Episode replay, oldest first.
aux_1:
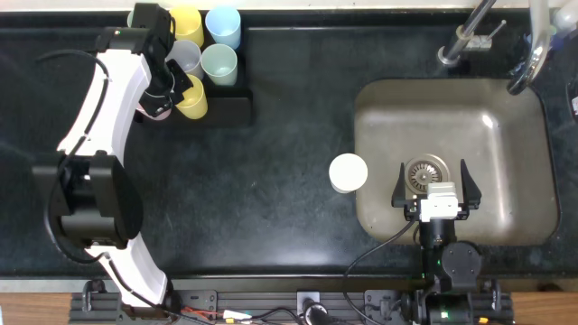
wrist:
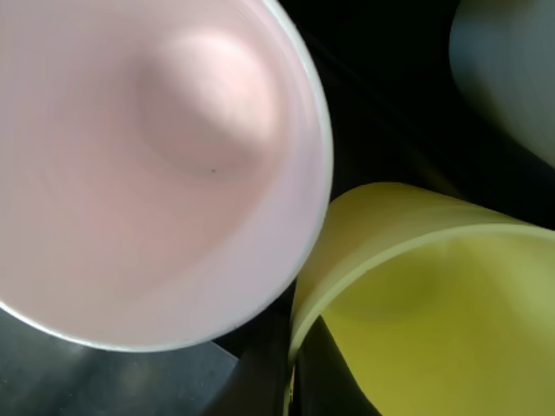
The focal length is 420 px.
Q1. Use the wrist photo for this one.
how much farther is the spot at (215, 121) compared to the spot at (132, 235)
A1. 30 millimeters

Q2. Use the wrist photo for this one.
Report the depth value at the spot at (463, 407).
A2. 127 millimeters

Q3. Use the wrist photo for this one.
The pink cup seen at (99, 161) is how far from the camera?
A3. 121 millimeters

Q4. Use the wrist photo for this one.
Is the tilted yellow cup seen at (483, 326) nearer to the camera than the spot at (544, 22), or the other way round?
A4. The spot at (544, 22)

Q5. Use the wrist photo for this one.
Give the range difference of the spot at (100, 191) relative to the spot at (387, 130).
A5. -37 millimeters

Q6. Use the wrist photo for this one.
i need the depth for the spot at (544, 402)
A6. 114 millimeters

